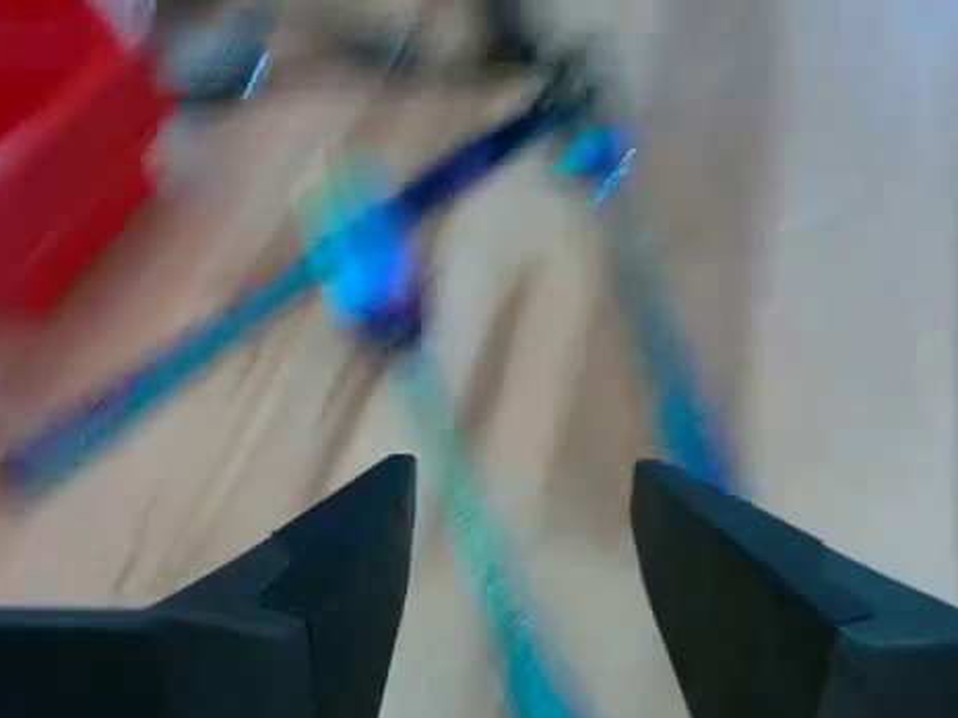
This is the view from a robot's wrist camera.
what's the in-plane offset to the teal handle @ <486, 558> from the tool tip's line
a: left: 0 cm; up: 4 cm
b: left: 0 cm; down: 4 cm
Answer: b
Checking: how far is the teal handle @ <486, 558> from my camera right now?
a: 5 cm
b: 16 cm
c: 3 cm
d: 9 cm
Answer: b
